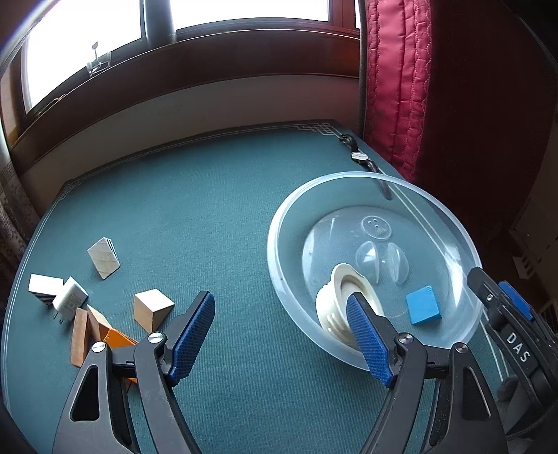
true distance the spot at pixel (x=193, y=386) to the spot at pixel (x=188, y=319):
3.7 inches
3D distance between the spot at pixel (x=348, y=146) and the spot at pixel (x=307, y=347):
14.1 inches
shallower of the spot at pixel (x=188, y=319) and the spot at pixel (x=193, y=386):
the spot at pixel (x=188, y=319)
which farther the spot at pixel (x=307, y=347) vs the spot at pixel (x=348, y=146):
the spot at pixel (x=348, y=146)
the spot at pixel (x=336, y=183) depth:
9.6 inches
deeper object, the spot at pixel (x=284, y=317) vs the spot at pixel (x=443, y=222):
the spot at pixel (x=443, y=222)
distance between the spot at pixel (x=336, y=183) and the spot at pixel (x=284, y=317):
6.4 inches
